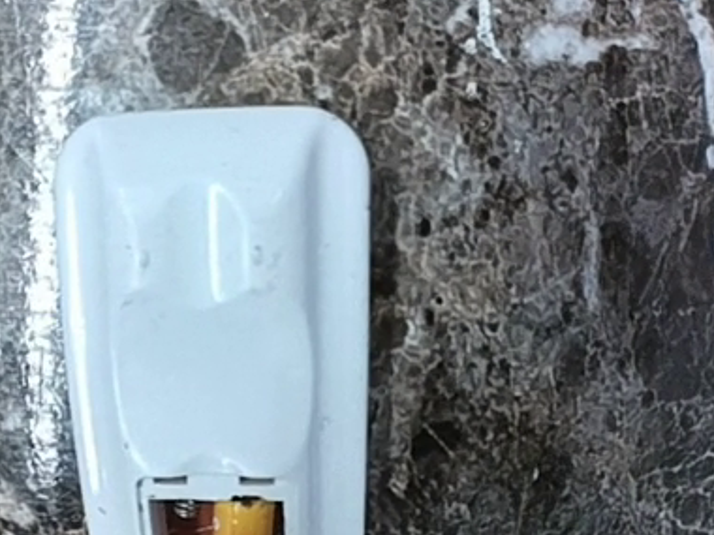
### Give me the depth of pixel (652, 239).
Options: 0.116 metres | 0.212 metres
0.116 metres

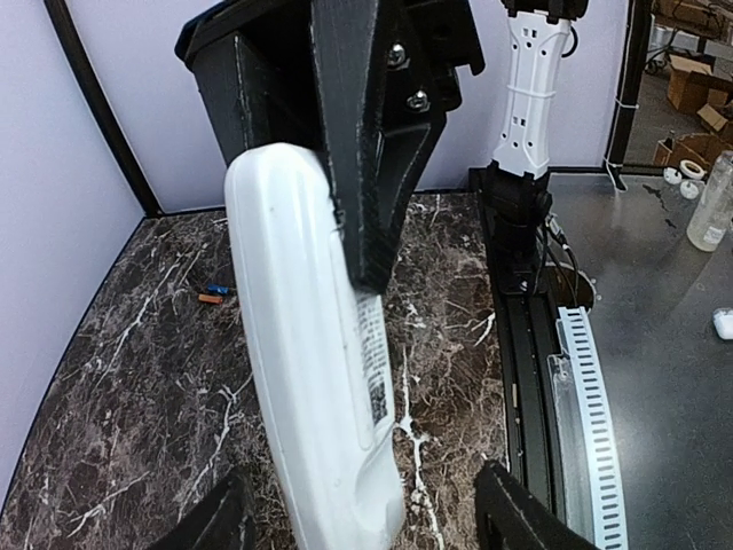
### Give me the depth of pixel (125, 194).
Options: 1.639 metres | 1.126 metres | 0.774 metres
0.774 metres

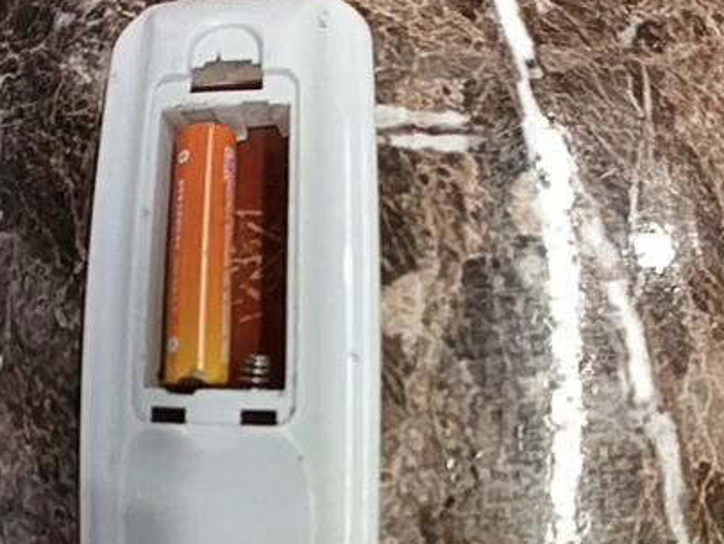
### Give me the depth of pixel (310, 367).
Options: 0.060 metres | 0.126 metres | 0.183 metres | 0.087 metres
0.087 metres

